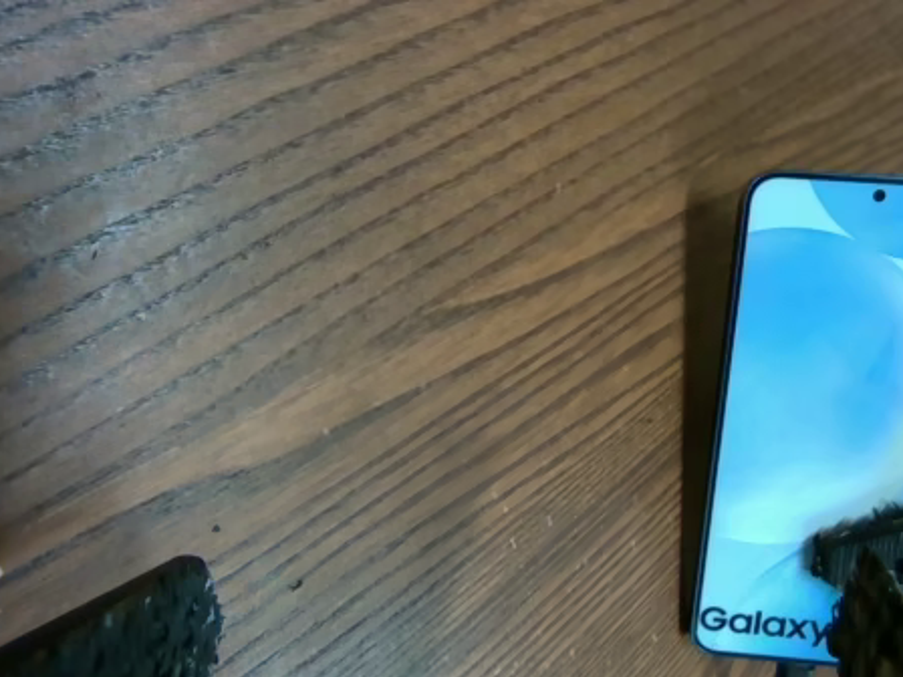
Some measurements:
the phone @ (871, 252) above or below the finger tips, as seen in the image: Above
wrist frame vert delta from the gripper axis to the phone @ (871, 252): Up 2.0 centimeters
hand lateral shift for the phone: Right 9.4 centimeters
